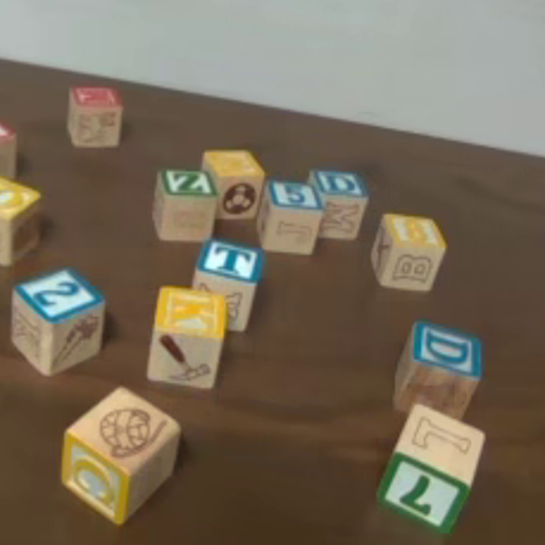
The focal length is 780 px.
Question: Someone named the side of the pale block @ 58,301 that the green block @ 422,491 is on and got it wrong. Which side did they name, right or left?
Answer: Left

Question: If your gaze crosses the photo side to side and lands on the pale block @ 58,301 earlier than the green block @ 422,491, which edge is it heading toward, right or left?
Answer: Right

